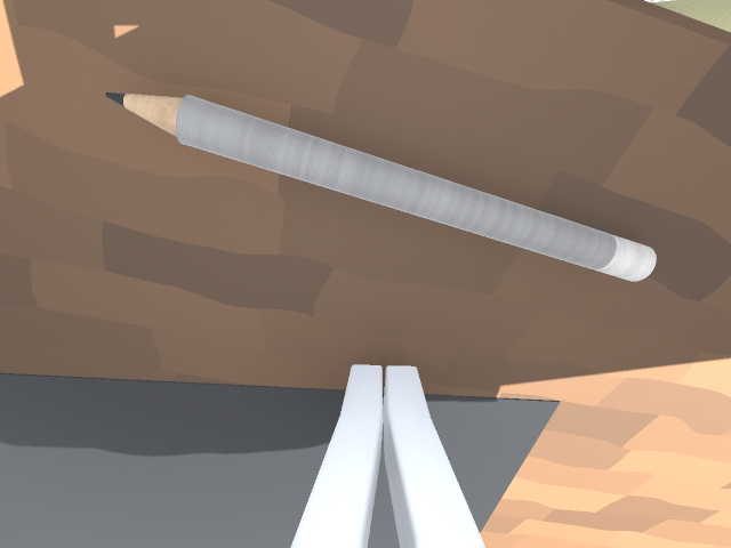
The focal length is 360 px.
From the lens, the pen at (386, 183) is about 0.069 metres away.
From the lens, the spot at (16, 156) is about 0.075 metres away.
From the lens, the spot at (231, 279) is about 0.093 metres away.
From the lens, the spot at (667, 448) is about 0.137 metres away.
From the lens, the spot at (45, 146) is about 0.074 metres away.
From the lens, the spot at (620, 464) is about 0.144 metres away.
